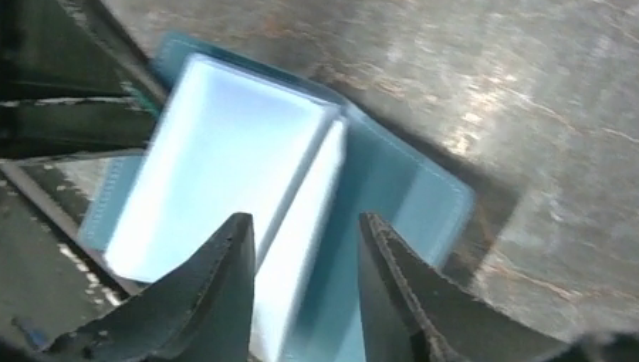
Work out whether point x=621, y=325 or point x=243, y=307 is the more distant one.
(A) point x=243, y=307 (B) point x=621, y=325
B
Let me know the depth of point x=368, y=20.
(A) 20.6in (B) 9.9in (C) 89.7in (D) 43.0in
B
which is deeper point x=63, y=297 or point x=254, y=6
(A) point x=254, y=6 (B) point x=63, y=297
B
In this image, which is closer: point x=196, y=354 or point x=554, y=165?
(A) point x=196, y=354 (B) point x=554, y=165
A
